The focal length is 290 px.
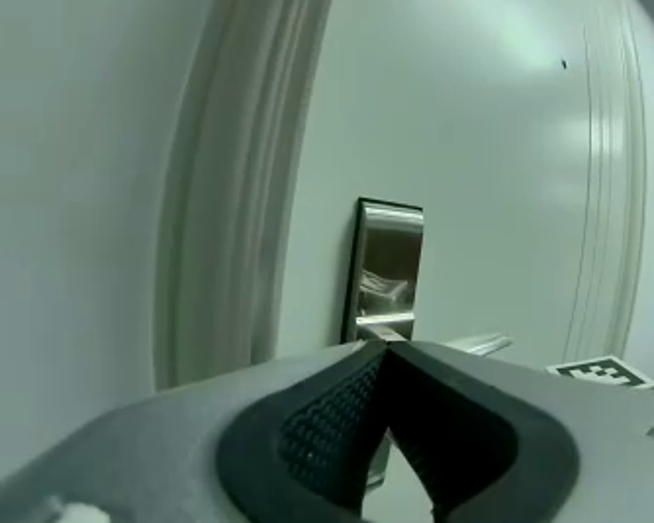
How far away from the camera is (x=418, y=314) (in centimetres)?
33.6

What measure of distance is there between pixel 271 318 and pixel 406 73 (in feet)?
0.973

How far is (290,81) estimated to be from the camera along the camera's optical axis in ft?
0.878

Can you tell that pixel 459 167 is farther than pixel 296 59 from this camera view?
Yes

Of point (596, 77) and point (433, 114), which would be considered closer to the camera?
point (433, 114)

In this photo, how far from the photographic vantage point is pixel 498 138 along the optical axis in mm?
335

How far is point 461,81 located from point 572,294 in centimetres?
47.4

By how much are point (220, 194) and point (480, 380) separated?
0.295 metres

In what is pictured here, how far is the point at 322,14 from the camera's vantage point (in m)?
0.236

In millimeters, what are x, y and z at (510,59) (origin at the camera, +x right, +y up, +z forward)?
(269, 297, 319)

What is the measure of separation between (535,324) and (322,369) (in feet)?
1.638

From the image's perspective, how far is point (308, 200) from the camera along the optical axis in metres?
0.273

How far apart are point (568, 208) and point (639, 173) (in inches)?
17.83

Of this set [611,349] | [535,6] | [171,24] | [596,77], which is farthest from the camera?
[611,349]

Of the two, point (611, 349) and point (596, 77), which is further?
point (611, 349)

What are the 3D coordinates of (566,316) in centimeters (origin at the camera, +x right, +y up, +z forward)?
(46.3, -13.0, 47.5)

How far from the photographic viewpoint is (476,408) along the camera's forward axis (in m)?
0.065

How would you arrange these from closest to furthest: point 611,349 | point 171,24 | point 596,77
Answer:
1. point 171,24
2. point 596,77
3. point 611,349

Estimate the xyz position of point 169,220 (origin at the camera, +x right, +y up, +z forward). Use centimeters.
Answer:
(-16.7, 3.8, 30.0)

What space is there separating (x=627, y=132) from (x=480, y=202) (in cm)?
65.8

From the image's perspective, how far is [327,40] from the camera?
24.4 centimetres

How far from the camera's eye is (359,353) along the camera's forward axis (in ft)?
0.338

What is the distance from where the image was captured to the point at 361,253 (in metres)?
0.295
